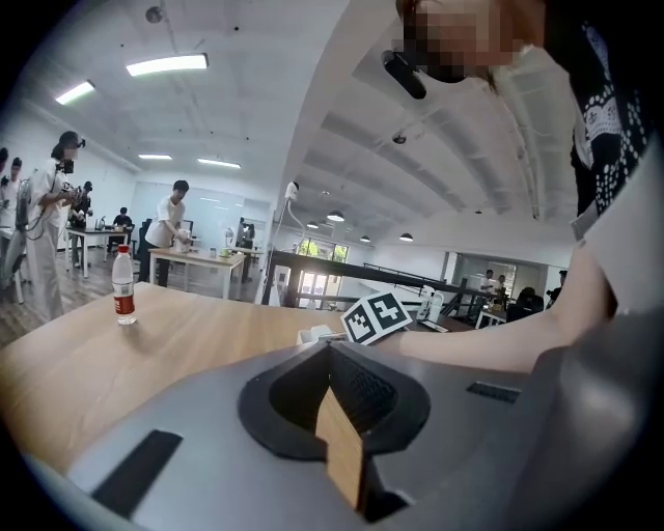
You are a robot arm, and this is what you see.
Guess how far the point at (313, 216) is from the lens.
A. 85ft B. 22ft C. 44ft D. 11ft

B

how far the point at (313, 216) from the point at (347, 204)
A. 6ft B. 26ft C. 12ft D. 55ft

A

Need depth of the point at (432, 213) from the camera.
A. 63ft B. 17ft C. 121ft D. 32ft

B

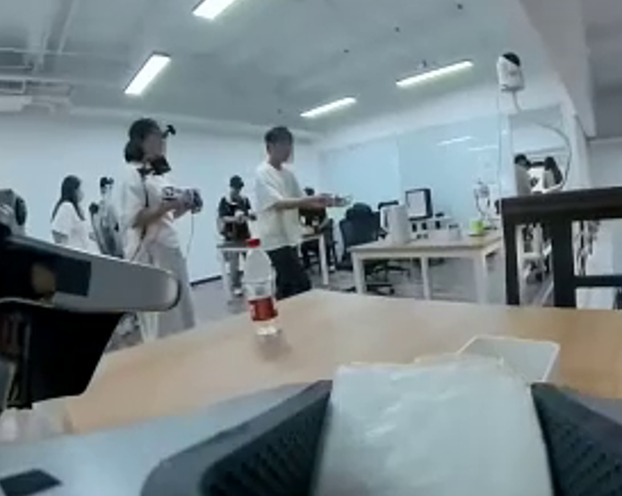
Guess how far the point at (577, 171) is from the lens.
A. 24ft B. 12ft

B

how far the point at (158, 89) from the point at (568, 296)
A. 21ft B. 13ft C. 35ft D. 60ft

A

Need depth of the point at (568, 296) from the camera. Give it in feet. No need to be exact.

2ft

